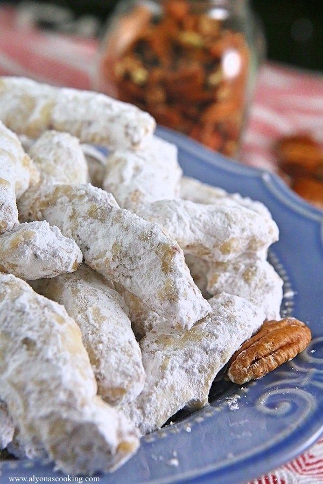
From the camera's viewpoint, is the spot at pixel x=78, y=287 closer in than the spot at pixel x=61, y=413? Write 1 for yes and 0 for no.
0

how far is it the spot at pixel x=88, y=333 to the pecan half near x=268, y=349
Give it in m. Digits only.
0.062

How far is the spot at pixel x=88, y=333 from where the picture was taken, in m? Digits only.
0.284

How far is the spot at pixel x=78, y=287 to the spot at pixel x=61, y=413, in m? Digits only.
0.055

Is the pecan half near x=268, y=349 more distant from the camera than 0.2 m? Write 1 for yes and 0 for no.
1

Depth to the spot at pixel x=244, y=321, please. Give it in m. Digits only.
0.309

